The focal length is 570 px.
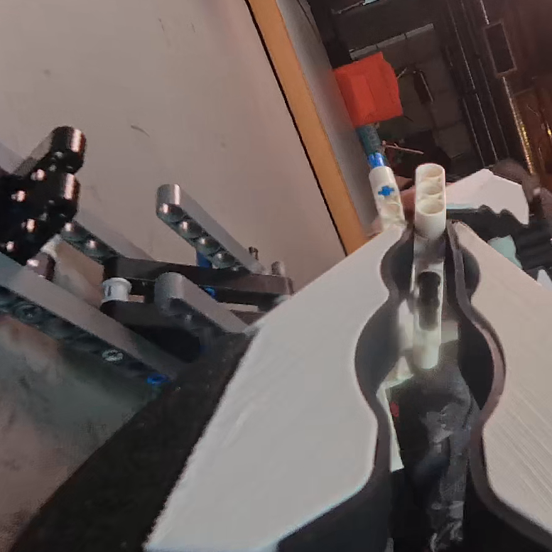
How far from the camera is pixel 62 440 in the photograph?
156 millimetres

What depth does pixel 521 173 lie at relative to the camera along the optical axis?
28.5 cm

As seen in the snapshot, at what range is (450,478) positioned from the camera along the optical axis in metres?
0.441

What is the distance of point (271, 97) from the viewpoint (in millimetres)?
638

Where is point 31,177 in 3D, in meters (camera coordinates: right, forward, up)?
(-0.050, 0.148, 0.022)

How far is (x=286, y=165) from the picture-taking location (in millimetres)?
588

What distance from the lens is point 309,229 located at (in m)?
0.575

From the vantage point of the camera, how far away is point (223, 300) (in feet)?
0.621

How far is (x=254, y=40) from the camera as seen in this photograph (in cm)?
68.2

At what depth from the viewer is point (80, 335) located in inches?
6.29
